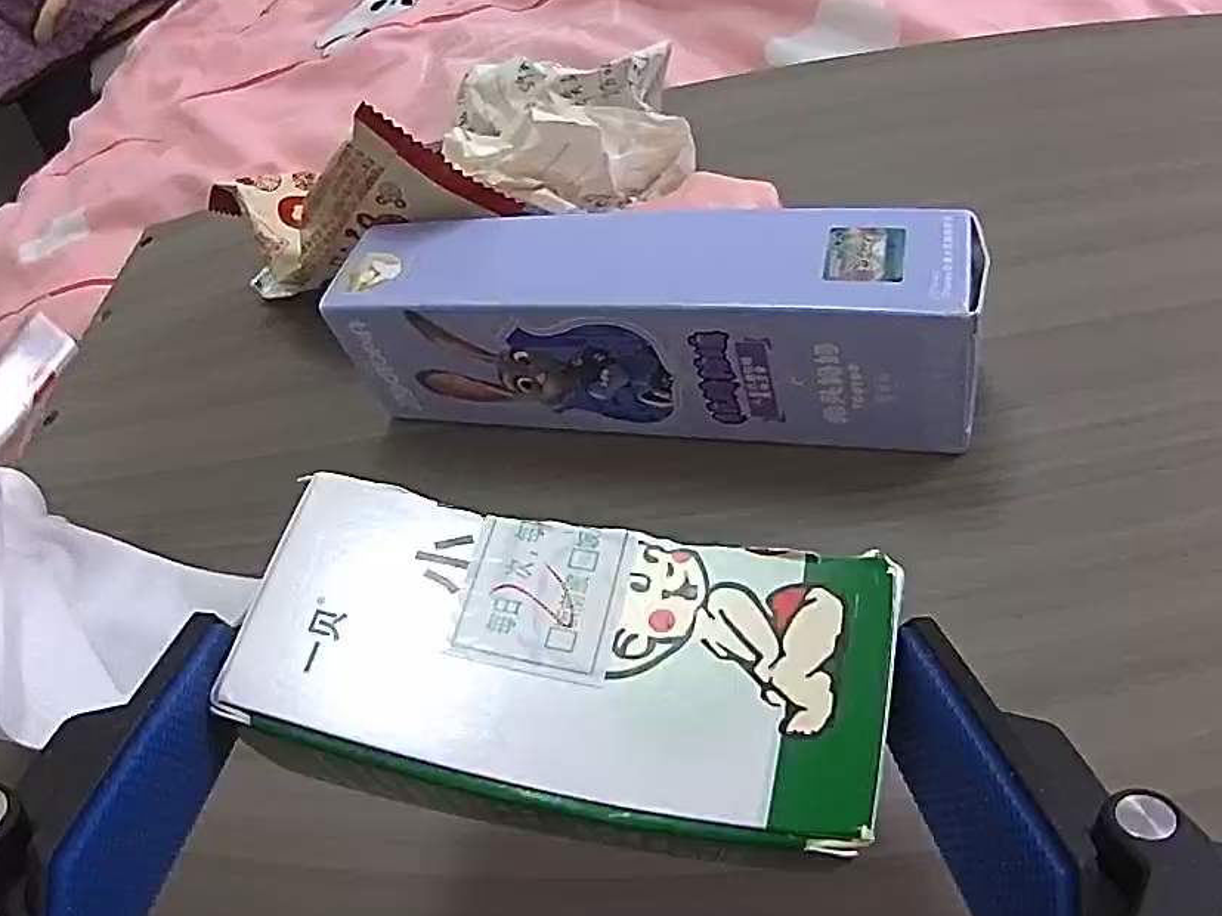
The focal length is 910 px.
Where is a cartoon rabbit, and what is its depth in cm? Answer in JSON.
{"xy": [587, 370], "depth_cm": 20.1}
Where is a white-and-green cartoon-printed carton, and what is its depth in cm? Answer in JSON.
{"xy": [563, 667], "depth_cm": 10.0}
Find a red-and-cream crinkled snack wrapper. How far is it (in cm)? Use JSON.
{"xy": [342, 209], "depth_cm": 23.6}
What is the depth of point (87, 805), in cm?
7.2
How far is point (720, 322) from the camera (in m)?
0.176
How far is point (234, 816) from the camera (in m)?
0.175
